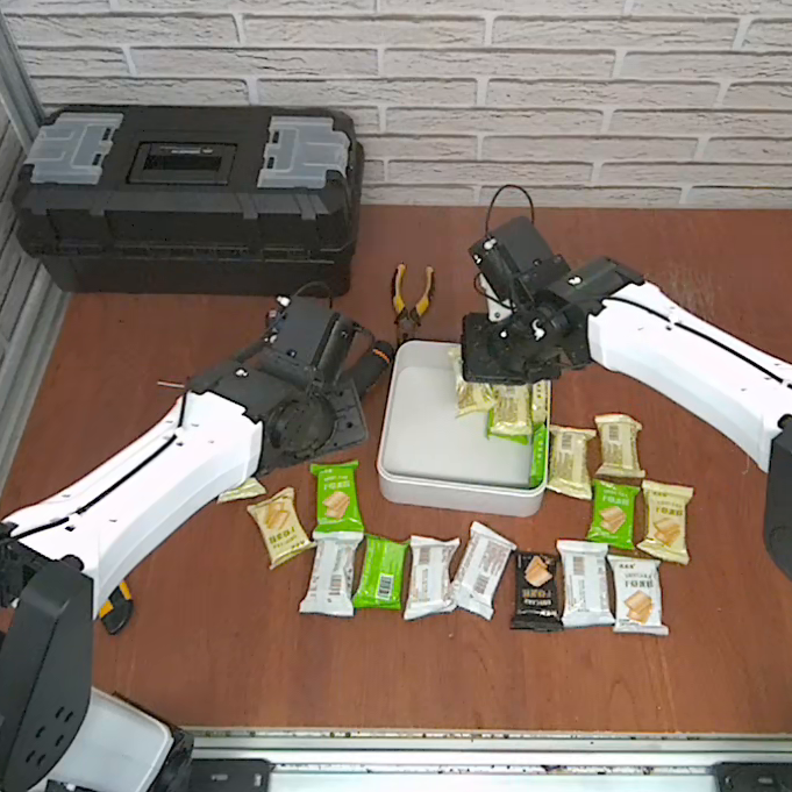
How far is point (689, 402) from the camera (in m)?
0.611
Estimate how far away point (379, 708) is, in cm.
81.2
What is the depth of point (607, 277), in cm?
68.9
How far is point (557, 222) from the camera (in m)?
1.223
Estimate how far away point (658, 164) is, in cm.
121.7
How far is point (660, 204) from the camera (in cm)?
126.5
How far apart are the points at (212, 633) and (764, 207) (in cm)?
95.2
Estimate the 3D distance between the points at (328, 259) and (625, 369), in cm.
47.8
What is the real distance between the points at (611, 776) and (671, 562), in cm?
21.8
